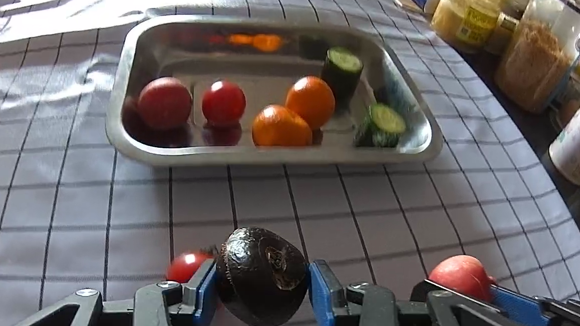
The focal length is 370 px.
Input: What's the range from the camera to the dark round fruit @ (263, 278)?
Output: around 0.129 meters
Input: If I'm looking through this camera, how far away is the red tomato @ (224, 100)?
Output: around 0.266 meters
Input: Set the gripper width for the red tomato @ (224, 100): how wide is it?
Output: around 0.032 meters
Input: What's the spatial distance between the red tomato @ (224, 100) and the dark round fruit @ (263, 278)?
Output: around 0.169 meters
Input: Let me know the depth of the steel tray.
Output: around 0.325 meters
